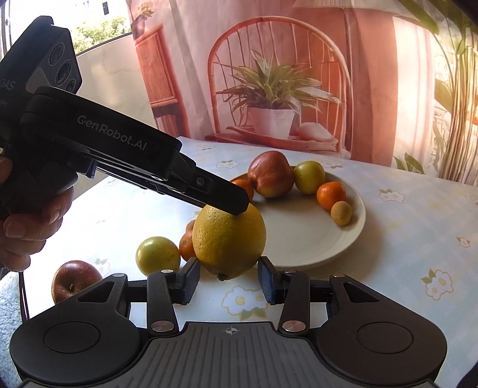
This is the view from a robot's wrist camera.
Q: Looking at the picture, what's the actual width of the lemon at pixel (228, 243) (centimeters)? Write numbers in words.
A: Five centimetres
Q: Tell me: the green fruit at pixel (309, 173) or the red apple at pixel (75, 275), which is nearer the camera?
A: The red apple
